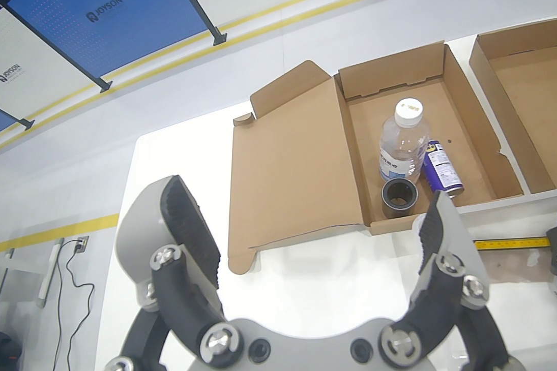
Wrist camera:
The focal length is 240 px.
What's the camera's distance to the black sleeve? The camera depth at the black sleeve is 37.2 centimeters.
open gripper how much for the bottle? The estimated width of the bottle is 5.9 centimeters.
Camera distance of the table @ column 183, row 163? Measured from the camera, the table is 59.6 centimeters away.
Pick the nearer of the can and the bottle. Between the can and the bottle, the one that comes first in depth is the bottle.
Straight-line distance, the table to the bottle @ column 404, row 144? Straight-line distance, the table to the bottle: 52.2 centimeters.
